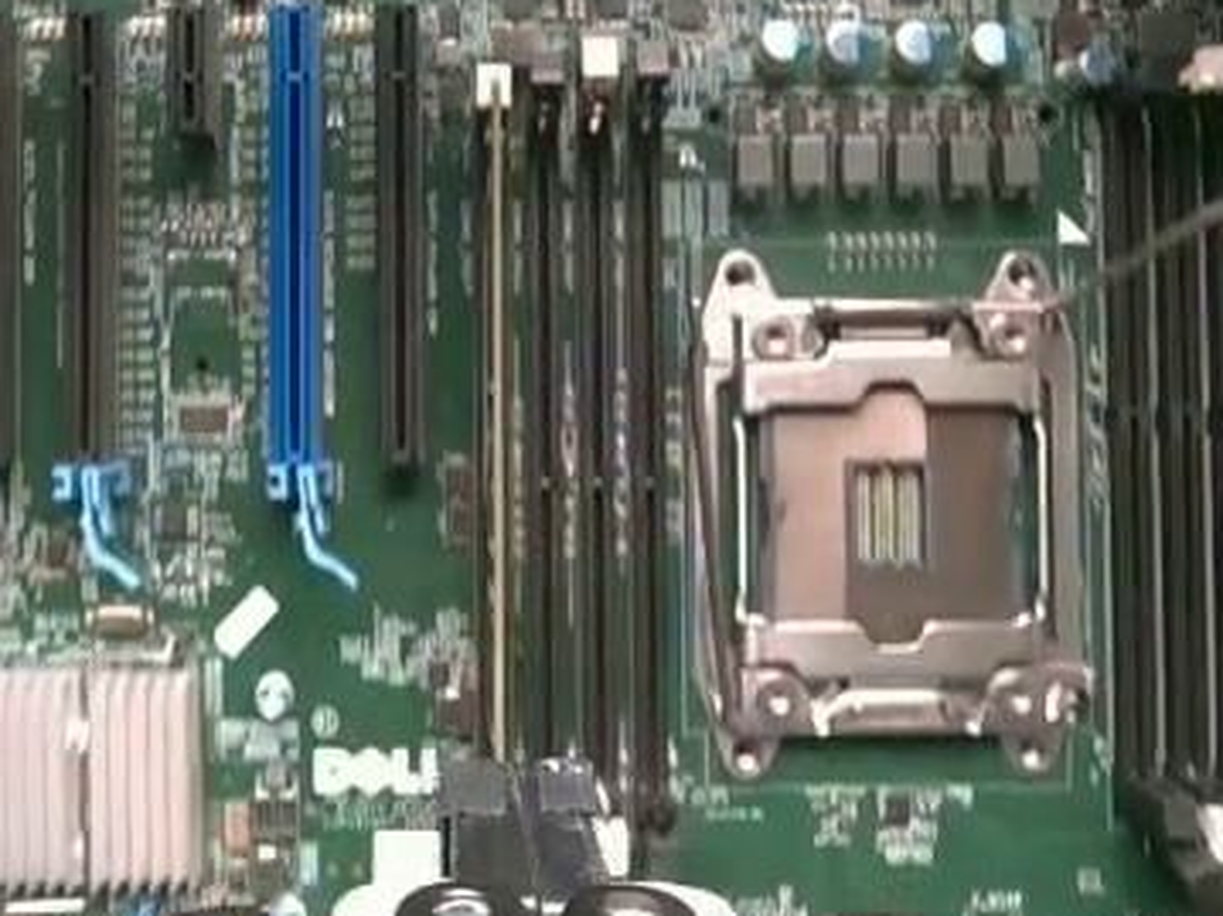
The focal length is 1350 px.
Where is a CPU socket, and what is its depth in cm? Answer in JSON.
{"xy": [884, 444], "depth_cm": 26.2}
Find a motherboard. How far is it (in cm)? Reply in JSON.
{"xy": [526, 325], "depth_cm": 26.4}
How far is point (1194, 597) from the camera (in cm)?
26.0
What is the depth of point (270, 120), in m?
0.269
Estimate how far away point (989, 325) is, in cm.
26.0
